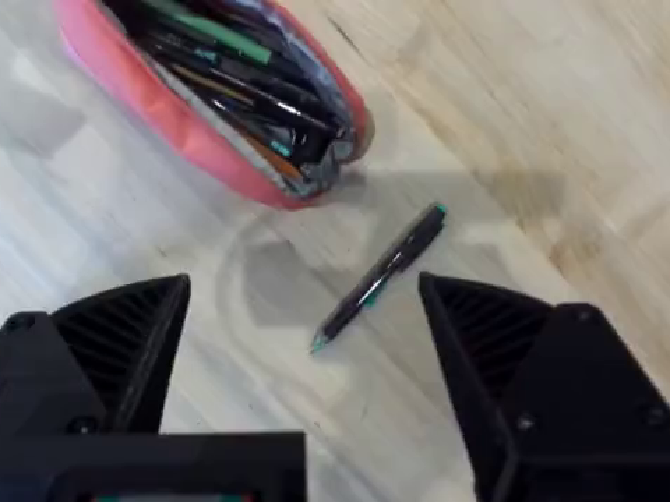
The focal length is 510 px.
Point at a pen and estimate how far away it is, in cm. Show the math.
Pixel: (411, 244)
Opposite edges: (311, 353), (444, 208)
Apparent span = sqrt((444 - 311)^2 + (353 - 208)^2) = 197 px
True span: about 14.8 cm
Distance = focal length * true span / apparent span = 510 * 14.8 / 197 = 38.3 cm
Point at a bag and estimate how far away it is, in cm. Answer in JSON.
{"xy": [134, 77], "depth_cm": 29.5}
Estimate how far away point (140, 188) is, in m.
0.39
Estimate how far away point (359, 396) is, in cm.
39.8
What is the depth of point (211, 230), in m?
0.39
